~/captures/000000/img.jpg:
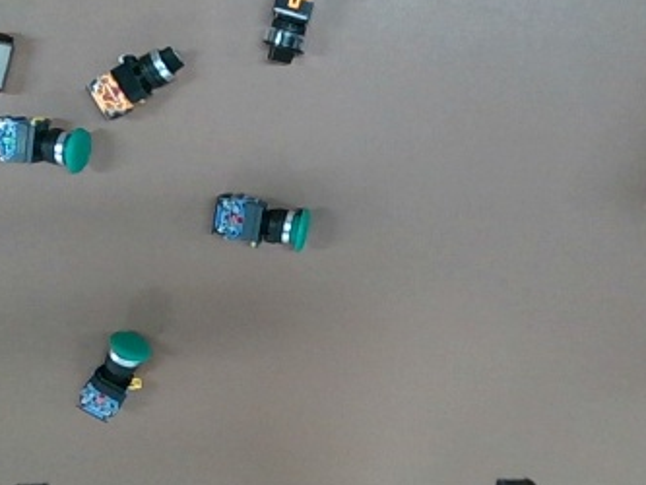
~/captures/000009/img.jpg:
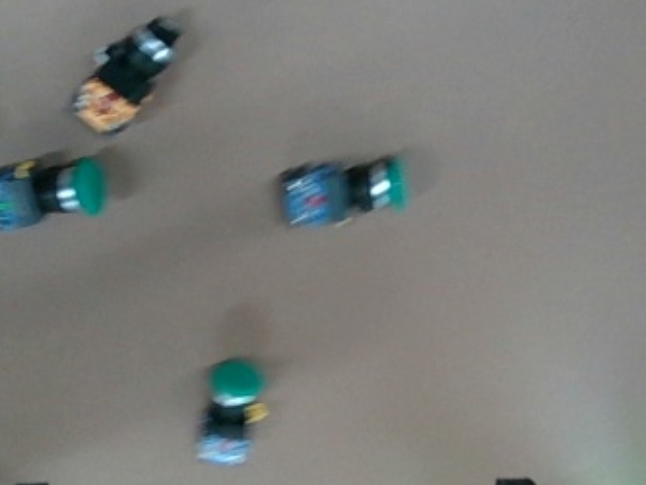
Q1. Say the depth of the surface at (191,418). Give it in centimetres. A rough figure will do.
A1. The camera is 59 centimetres from the surface at (191,418).

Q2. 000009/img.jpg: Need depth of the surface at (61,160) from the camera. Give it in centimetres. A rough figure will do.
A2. Around 49 centimetres.

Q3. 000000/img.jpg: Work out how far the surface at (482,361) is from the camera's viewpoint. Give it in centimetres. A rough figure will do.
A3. About 68 centimetres from the camera.

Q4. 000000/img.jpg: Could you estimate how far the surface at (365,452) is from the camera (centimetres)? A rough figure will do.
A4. Estimated at 71 centimetres.

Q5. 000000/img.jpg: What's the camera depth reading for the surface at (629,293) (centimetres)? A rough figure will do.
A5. The depth is 66 centimetres.

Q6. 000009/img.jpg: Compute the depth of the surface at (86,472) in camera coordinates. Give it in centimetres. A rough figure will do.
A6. It's 61 centimetres away.

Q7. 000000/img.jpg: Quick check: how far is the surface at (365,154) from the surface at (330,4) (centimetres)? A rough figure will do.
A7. Looks like 13 centimetres.

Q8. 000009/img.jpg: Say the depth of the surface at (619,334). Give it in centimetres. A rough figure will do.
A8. 59 centimetres, roughly.

